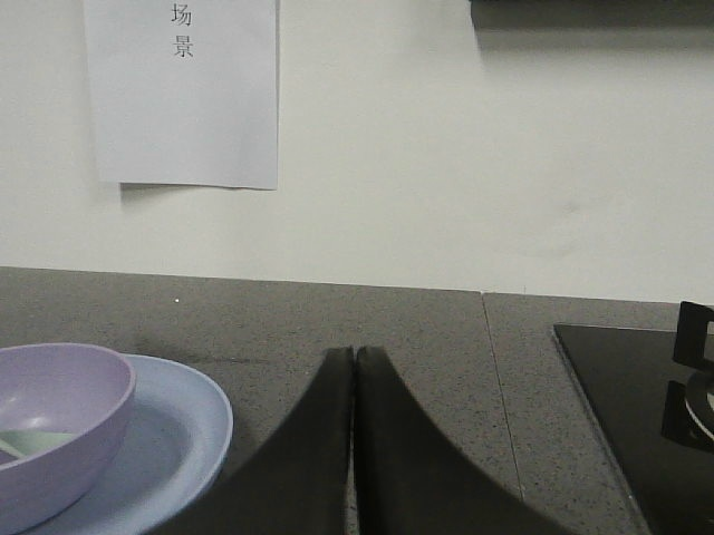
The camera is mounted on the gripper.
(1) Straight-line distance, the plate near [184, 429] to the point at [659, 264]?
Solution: 520mm.
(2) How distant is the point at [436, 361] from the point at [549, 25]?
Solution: 363mm.
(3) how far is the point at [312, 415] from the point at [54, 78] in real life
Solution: 715mm.
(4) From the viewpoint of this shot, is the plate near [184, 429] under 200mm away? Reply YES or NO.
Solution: NO.
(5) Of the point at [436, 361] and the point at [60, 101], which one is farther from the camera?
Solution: The point at [60, 101].
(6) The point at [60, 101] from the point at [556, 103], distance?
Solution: 572mm.
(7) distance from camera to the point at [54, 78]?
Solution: 665mm.
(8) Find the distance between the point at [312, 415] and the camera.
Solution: 87mm.
